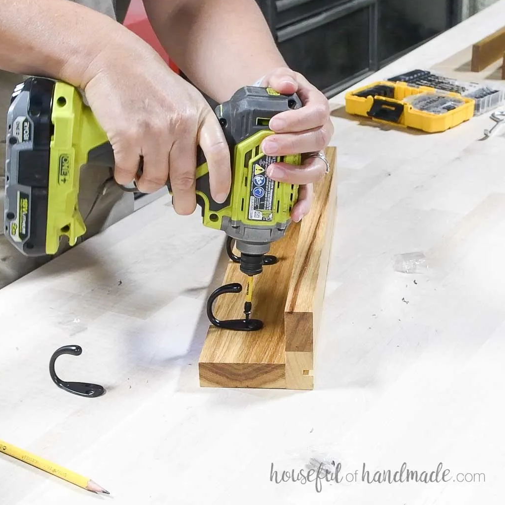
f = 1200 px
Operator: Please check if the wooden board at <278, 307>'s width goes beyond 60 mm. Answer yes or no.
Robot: yes
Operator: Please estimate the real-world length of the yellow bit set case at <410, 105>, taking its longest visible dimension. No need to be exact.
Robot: 186 mm
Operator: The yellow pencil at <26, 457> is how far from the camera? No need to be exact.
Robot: 1025 mm
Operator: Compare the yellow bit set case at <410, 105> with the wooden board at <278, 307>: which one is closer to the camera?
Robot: the wooden board
